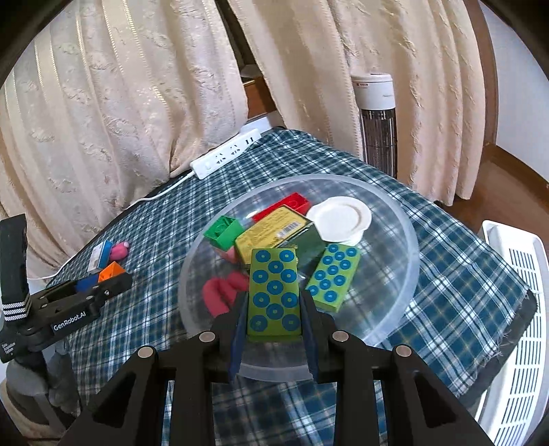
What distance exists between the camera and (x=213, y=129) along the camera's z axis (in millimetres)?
391

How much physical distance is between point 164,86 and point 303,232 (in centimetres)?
52.1

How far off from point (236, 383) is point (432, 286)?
182mm

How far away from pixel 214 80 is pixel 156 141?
206 mm

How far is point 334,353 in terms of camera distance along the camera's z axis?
0.237 feet

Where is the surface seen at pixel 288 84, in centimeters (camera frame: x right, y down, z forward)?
(3.5, -42.7, 45.8)

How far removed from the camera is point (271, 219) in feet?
0.655

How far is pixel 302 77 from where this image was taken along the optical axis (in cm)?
42.3

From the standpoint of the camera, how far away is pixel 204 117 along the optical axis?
366 millimetres

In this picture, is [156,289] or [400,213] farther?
[156,289]

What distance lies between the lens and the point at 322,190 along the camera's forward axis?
0.247 metres

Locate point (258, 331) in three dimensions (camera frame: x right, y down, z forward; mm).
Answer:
(-9, 48, 105)

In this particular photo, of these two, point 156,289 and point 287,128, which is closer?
point 156,289

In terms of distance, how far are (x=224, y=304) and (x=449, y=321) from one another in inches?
7.55

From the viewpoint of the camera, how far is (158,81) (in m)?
0.348

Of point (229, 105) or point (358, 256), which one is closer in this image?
point (358, 256)

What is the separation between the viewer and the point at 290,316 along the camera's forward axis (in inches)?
4.25

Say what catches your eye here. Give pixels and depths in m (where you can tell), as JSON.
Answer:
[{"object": "yellow-topped box", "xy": [270, 232], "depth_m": 0.183}, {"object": "white lid", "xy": [340, 220], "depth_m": 0.204}, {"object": "clear bowl", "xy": [408, 240]}, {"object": "pink roll", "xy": [224, 290], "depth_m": 0.190}, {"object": "green block", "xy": [274, 293], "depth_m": 0.117}]
